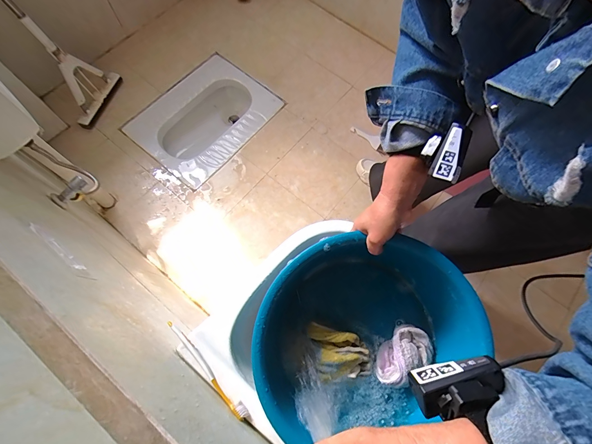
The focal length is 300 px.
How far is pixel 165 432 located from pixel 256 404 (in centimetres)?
20.7

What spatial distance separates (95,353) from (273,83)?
1.36 m

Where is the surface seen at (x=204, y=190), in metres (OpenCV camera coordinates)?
(-0.367, -0.125, 1.213)

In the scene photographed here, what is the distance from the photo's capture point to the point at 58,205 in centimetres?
73.9

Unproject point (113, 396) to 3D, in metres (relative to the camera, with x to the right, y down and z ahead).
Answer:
(-0.155, 0.148, 0.257)

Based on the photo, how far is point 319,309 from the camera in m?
0.55

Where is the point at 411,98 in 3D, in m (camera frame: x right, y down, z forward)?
(0.147, -0.157, 0.386)

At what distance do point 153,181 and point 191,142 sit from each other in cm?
28.1

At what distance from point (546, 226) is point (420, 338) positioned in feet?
0.88

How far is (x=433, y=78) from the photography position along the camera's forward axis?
38.1 centimetres

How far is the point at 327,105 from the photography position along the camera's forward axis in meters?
1.40

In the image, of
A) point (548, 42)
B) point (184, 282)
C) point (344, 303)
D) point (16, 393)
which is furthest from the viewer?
point (184, 282)

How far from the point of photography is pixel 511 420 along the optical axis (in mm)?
202

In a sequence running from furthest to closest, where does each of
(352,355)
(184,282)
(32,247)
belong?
(184,282), (352,355), (32,247)

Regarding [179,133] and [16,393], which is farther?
[179,133]

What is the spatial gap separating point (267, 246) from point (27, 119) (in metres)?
0.76

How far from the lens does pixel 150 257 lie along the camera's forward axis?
1109mm

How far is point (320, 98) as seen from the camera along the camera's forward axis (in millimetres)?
1408

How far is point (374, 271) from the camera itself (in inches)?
22.59

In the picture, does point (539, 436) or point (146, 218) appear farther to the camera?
point (146, 218)

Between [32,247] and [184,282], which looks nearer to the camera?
[32,247]

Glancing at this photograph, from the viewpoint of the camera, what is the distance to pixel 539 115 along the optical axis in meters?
0.25

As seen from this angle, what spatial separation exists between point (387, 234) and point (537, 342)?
0.98 metres
